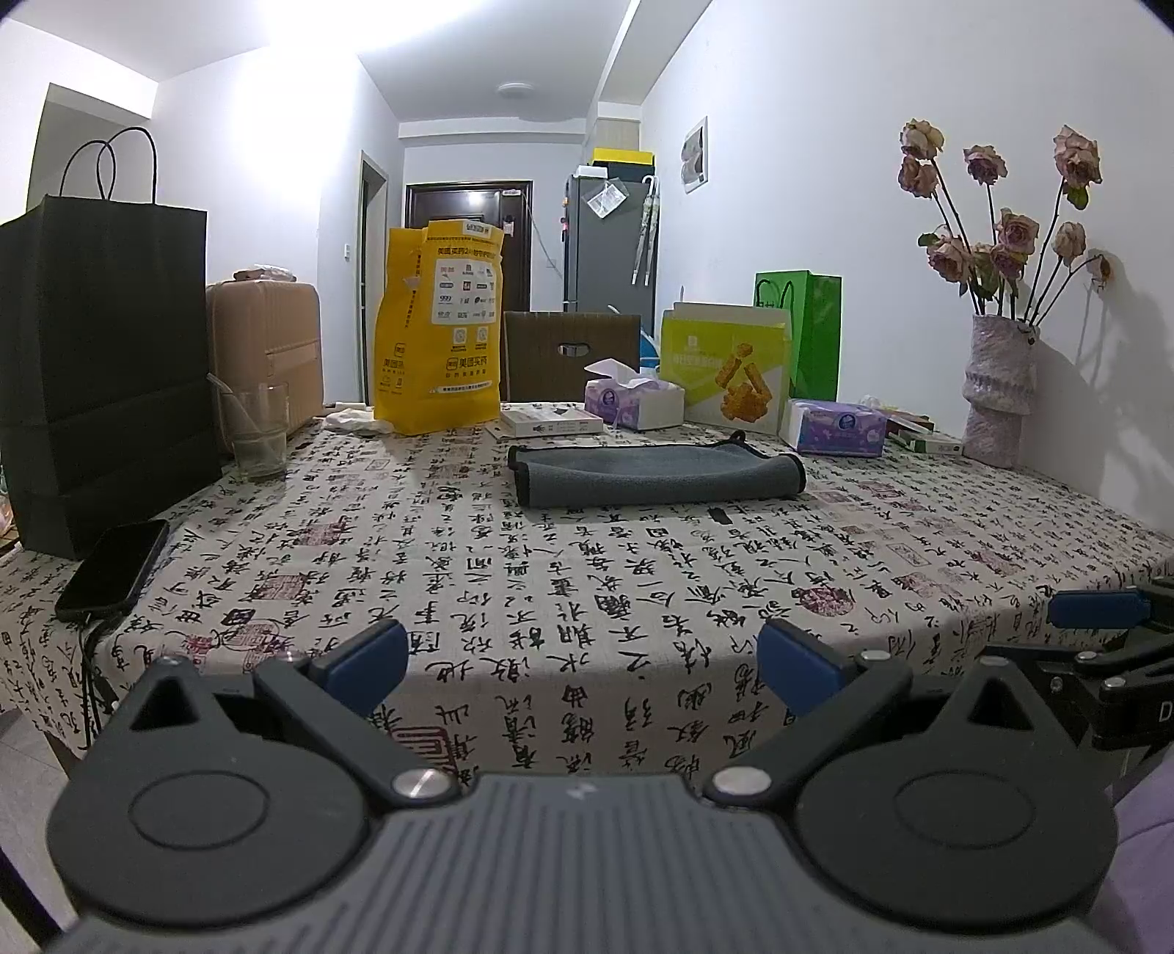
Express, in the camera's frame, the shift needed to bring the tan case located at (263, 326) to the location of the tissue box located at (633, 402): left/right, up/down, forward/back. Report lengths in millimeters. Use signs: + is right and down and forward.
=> +471, +79, +199
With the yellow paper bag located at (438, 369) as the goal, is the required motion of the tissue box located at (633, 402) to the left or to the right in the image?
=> left
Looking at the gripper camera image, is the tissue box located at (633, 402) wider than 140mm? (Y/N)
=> N.
